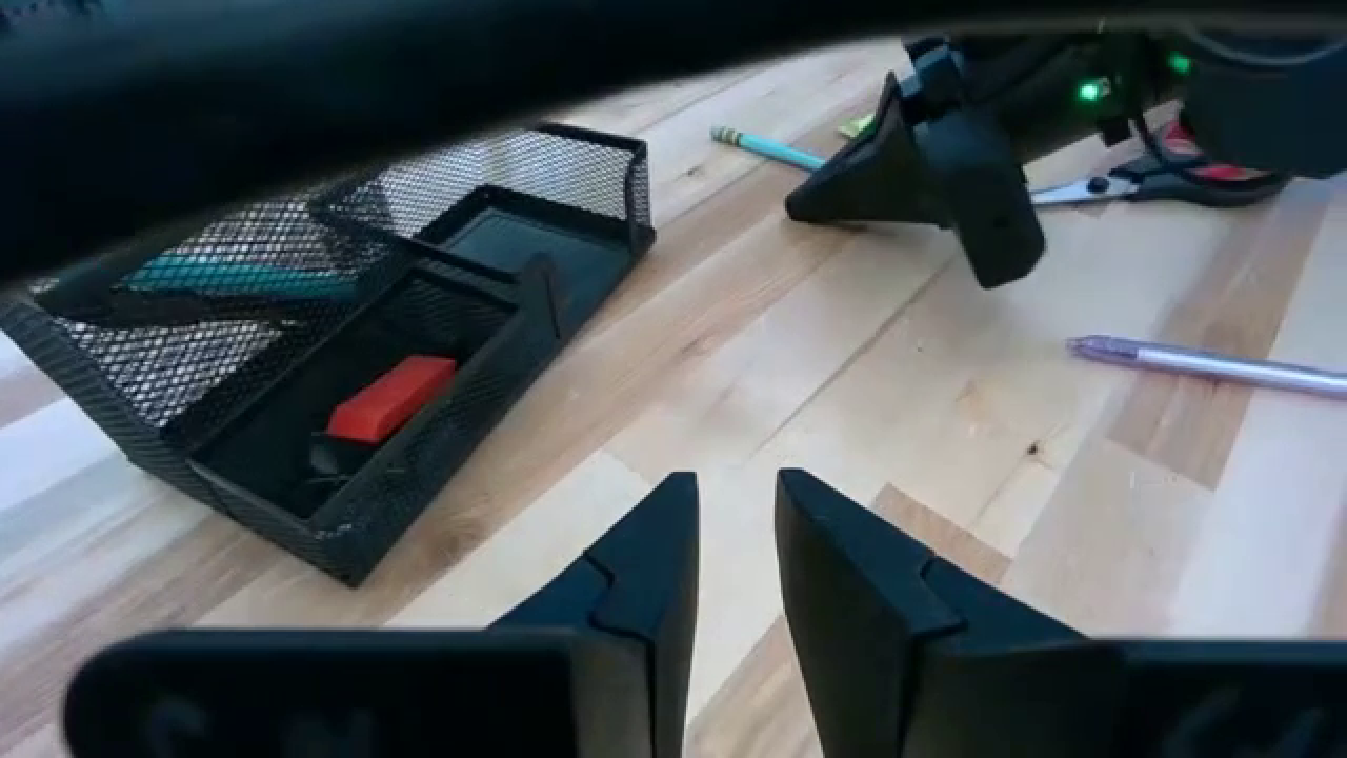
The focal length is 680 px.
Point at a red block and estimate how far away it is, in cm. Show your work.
Pixel: (375, 411)
Edge pixels: (340, 437), (451, 360)
Span in the image = √((451 - 340)² + (437 - 360)²) = 135 px
Actual span ≈ 4.9 cm
Depth = focal length × actual span / span in the image = 680 × 4.9 / 135 = 24.7 cm
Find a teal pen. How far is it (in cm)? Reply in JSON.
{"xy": [769, 148], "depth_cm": 40.3}
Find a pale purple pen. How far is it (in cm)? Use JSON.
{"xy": [1120, 350], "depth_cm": 28.7}
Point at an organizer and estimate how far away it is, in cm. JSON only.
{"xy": [459, 228], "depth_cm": 34.8}
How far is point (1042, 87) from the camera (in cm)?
25.7
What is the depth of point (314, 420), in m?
0.241
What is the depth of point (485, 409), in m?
0.249
